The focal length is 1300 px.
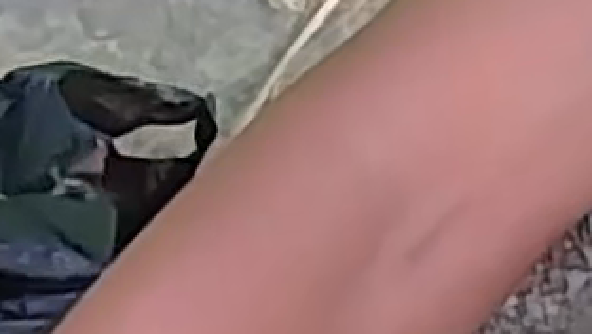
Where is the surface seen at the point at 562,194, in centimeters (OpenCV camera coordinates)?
(5.7, 0.6, 27.9)

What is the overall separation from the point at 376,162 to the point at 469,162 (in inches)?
0.78

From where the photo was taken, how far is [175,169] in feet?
2.156

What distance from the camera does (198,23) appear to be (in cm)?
80.1

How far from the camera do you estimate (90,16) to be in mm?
815

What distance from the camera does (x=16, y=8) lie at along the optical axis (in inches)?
32.08

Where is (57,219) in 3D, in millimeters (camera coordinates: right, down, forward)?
(-107, 23, 579)

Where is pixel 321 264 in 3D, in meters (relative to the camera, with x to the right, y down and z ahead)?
(0.006, 0.022, 0.287)

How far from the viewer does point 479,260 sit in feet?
0.961

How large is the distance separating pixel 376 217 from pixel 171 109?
1.315ft

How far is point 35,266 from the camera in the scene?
55.1cm

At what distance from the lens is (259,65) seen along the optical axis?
792mm

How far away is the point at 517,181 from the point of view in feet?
0.903

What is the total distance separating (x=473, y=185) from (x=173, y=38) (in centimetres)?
53.6

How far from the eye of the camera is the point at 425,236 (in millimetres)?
286

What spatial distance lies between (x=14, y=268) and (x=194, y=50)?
0.885 ft

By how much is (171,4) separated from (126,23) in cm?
3.1

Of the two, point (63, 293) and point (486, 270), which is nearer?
point (486, 270)

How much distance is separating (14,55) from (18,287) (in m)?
0.275
